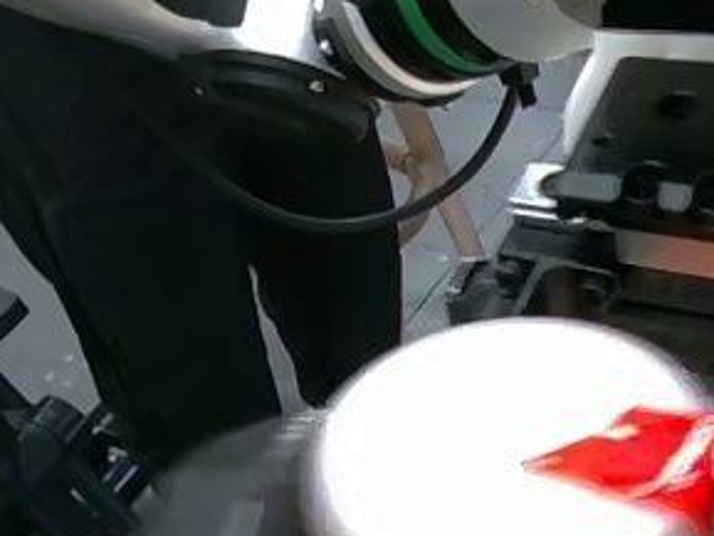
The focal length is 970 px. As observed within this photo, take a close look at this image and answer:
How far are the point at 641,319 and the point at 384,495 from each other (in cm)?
8.4

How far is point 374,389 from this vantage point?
9.8 cm

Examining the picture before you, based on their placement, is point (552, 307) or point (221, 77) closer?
point (552, 307)

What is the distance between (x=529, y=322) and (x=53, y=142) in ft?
2.161

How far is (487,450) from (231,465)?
2.4 cm

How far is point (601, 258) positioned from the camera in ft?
0.487

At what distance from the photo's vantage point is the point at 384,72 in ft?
1.026

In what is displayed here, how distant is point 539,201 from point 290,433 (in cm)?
7.7

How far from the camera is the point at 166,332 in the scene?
0.831 m

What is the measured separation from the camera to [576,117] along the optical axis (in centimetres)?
15.7

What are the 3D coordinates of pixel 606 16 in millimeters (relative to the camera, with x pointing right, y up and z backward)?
(38, 38, -150)

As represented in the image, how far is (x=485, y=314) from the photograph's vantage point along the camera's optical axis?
6.05 inches

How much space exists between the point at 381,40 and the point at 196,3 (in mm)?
63

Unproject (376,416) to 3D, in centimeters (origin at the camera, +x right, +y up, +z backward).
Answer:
(0.2, -1.4, -9.3)

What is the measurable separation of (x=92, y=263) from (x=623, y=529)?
73.5 centimetres

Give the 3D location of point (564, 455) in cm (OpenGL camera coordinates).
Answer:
(1.9, -1.7, -8.8)

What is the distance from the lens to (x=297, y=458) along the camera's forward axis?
0.082m

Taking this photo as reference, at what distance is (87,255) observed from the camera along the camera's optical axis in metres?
0.775

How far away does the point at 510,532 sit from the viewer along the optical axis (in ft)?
0.262
